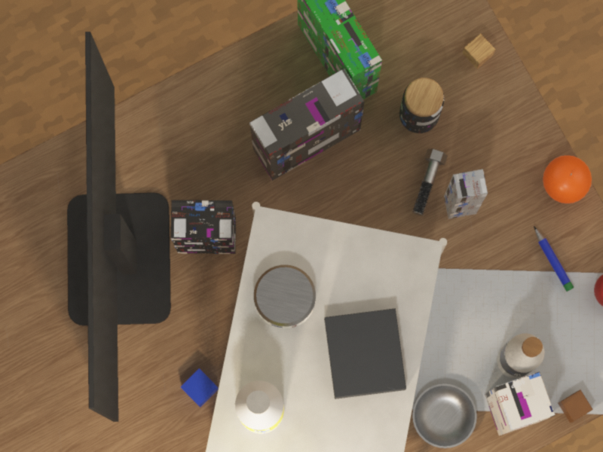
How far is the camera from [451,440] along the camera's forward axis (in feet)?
9.610

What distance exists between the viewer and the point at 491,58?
3049 mm

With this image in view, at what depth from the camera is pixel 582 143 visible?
3898mm

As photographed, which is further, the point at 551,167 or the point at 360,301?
the point at 551,167

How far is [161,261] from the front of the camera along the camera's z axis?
2.983 m

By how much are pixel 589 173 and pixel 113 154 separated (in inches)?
30.69

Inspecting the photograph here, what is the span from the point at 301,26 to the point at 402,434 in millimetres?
863

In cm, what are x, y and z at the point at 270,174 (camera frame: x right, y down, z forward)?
(-5.2, -8.6, 298.0)

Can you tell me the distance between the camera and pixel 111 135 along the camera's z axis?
9.451 ft

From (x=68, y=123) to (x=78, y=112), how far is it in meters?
0.033

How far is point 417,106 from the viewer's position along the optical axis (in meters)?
2.902

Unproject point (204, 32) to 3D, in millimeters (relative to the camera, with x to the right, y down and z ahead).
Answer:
(-212, -424, 3940)

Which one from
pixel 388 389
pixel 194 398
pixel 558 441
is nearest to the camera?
pixel 388 389

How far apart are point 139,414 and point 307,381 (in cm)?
57.3

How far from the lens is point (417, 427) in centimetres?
292.4

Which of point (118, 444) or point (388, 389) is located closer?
point (388, 389)

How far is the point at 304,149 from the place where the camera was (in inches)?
114.77
